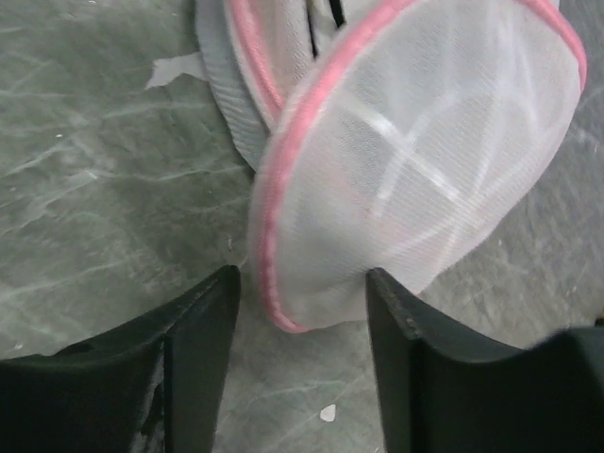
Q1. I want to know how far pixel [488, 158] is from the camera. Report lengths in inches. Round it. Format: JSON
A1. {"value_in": 6}

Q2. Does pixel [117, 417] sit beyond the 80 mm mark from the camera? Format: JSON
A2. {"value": false}

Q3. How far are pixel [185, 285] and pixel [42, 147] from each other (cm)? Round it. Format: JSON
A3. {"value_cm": 7}

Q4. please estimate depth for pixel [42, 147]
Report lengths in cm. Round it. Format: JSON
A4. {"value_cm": 15}

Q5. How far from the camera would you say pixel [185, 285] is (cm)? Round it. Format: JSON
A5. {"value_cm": 17}

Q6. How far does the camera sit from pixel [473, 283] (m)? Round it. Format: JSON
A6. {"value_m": 0.28}

